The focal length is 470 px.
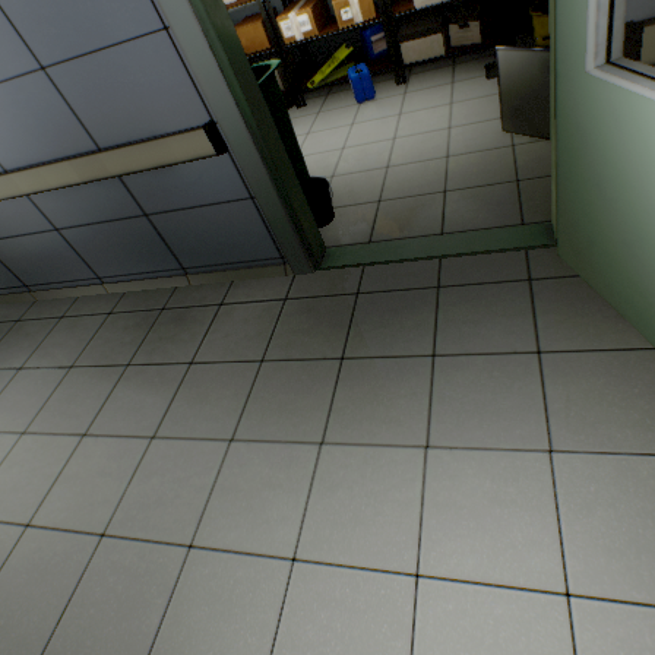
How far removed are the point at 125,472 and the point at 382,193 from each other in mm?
2543

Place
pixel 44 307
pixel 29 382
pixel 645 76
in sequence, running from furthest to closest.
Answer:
pixel 44 307
pixel 29 382
pixel 645 76

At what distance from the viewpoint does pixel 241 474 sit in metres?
2.33

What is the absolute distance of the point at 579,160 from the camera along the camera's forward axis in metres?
1.94

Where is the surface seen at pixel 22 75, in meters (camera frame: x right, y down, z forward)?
(-1.67, -1.40, 2.51)

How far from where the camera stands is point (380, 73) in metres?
4.88

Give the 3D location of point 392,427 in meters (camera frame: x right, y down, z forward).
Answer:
(0.31, 0.45, 2.22)

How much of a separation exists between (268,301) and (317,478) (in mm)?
1327

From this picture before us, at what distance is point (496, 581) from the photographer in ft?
5.57

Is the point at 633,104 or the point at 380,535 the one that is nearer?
the point at 633,104

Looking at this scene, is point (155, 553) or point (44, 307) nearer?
point (155, 553)

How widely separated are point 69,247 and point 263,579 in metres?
2.83

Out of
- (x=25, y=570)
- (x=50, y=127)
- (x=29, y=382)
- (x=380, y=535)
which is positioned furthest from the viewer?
(x=29, y=382)

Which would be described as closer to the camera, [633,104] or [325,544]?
[633,104]

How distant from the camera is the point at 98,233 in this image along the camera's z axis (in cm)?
337

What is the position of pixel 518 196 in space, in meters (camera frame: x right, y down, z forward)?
(1.28, -0.89, 3.02)

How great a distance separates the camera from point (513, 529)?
1779 millimetres

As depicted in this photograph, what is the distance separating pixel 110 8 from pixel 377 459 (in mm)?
2449

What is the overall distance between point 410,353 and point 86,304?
9.10ft

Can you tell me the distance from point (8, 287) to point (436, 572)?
4151 mm

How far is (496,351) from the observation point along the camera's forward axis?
7.54ft

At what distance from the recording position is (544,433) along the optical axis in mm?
1964

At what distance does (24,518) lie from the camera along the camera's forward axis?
260cm
